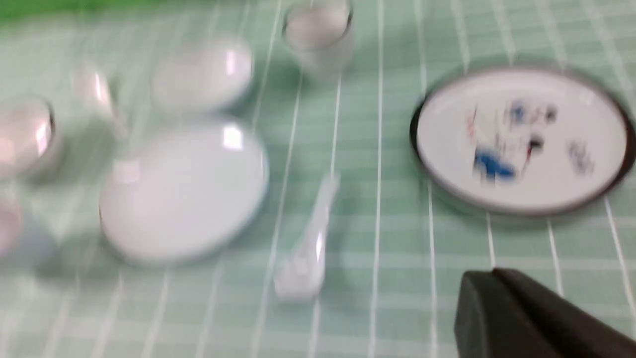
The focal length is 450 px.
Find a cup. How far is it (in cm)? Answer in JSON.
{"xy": [319, 20], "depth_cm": 48.8}
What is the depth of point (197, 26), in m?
0.642
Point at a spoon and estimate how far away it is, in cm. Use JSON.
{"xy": [299, 279], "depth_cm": 39.6}
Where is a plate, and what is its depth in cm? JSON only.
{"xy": [522, 130], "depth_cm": 43.3}
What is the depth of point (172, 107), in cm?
55.1
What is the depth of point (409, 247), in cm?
39.5
